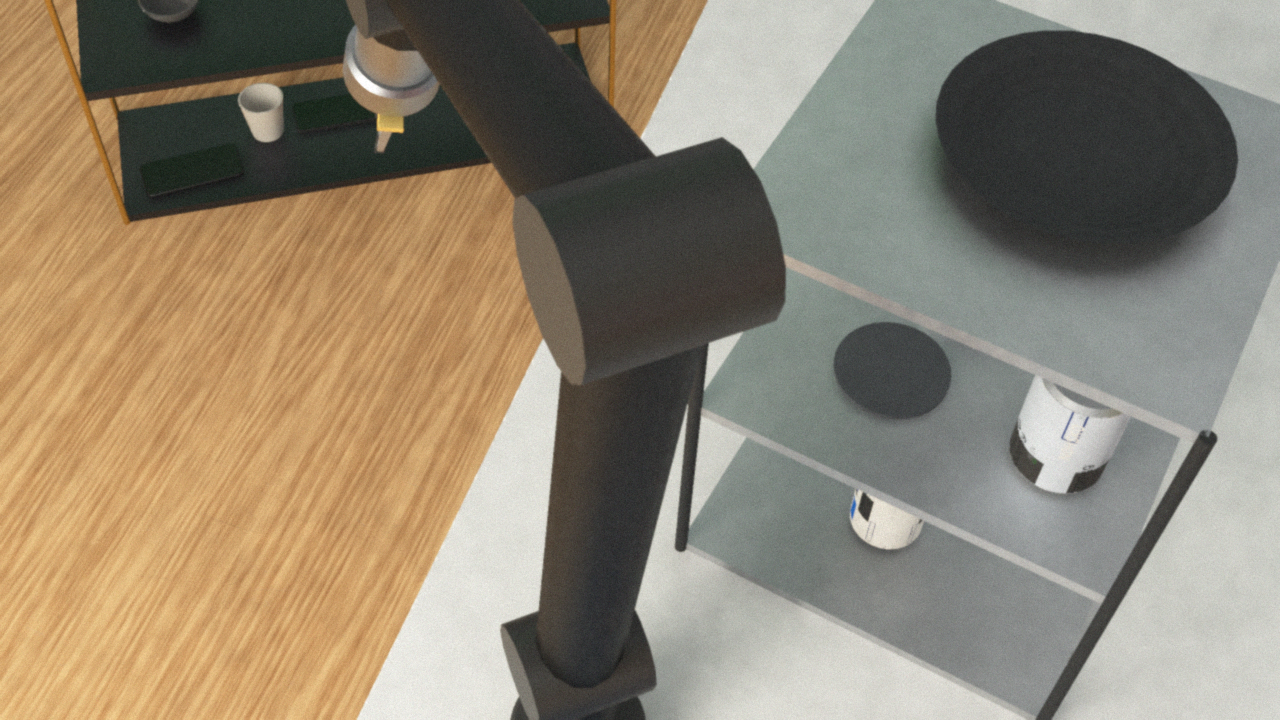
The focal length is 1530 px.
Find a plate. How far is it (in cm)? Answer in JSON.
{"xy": [1086, 136], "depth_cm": 109.3}
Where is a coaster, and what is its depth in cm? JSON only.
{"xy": [892, 370], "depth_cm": 122.8}
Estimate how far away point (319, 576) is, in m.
2.12
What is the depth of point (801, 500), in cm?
140.6
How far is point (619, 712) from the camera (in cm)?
125.0
